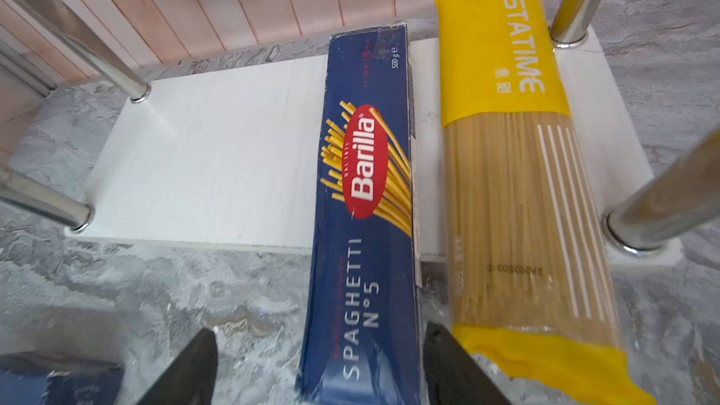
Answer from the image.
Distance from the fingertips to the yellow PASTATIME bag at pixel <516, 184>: 163 mm.
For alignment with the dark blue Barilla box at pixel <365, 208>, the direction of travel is right.
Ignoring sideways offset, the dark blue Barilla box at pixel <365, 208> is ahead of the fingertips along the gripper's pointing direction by 109 mm.
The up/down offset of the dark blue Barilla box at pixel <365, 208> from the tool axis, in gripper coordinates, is 24 mm down.
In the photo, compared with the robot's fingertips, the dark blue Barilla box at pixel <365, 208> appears higher.
